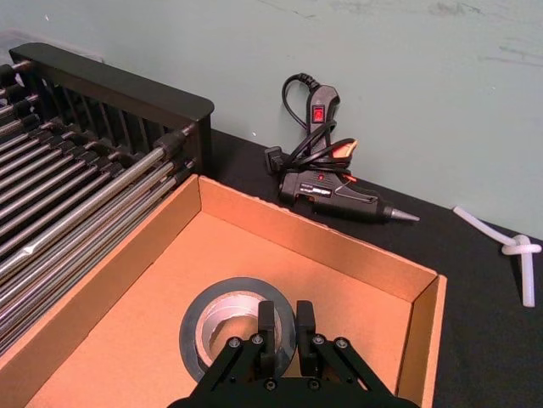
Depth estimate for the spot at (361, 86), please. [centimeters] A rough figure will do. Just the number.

28

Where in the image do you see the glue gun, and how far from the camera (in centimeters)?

(328, 184), 29 cm

